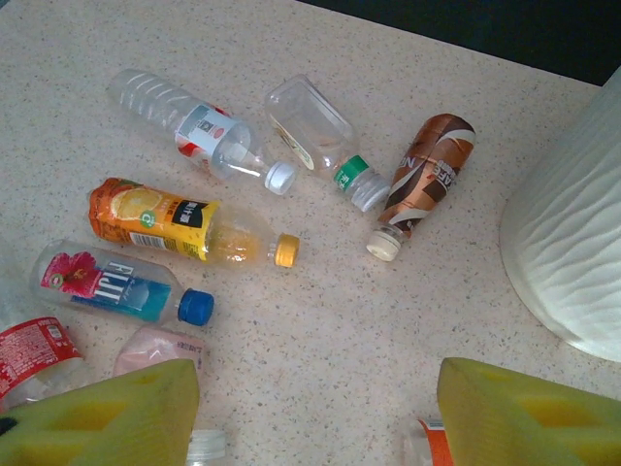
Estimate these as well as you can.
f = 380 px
Question: Does the brown-label bottle at (427,181) sit sideways between the orange-juice bottle at (176,224) and the image's right edge?
(A) yes
(B) no
Answer: (A) yes

Question: If the orange-juice bottle at (176,224) rolls and bumps the brown-label bottle at (427,181), does the brown-label bottle at (427,181) get pushed left or right as the camera sees it?
(A) left
(B) right
Answer: (B) right

